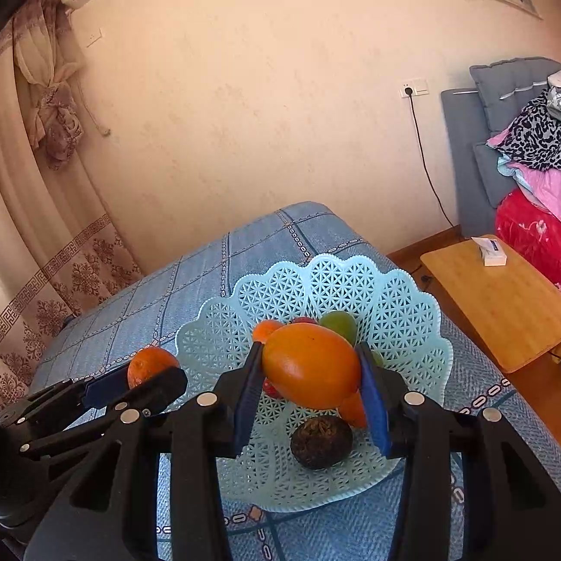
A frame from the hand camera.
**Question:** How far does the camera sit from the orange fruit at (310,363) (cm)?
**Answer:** 9.9 centimeters

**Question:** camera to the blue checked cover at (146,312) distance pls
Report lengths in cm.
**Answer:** 40.5 centimeters

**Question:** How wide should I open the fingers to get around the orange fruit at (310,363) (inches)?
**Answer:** 1.7 inches

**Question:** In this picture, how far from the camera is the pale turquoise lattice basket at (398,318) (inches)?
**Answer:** 7.8 inches

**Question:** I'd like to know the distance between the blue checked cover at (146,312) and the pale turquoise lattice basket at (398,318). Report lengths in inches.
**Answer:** 16.2 inches

